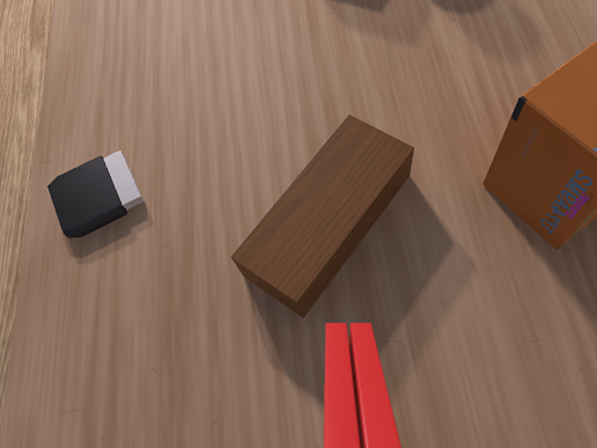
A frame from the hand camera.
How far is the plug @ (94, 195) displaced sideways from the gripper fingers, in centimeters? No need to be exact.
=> Left 12 centimeters.
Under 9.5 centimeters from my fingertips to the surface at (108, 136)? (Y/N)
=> N.
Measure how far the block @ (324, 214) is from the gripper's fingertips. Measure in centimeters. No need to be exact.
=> Roughly 9 centimeters.
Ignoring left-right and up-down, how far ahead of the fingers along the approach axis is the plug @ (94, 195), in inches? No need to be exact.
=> Roughly 5 inches.
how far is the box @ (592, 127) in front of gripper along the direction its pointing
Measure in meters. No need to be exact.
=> Roughly 0.07 meters.
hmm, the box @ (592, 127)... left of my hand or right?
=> Right.
